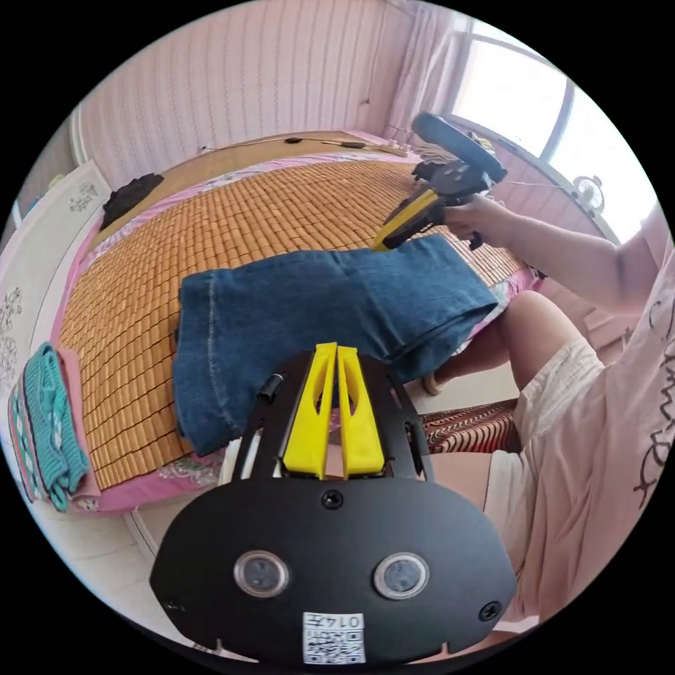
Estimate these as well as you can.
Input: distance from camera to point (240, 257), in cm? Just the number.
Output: 43.6
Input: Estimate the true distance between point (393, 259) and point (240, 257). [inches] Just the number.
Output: 15.0
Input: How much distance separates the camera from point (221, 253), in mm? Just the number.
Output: 439
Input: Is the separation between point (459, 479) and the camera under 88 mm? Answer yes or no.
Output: no
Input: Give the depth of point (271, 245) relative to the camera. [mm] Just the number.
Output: 464
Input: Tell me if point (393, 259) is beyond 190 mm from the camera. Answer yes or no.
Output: yes
